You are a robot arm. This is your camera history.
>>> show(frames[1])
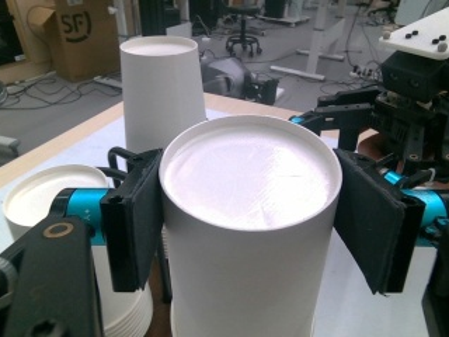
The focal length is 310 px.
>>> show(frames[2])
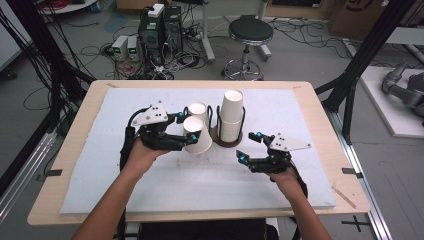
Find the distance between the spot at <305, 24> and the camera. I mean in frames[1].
~4422 mm.
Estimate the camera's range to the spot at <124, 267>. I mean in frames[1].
~77 mm.
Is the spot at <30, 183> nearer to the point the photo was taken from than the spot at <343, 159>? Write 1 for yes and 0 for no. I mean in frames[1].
0
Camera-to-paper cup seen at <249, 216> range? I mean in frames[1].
~81 mm.
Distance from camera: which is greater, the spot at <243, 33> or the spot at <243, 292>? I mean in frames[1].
The spot at <243, 33>.
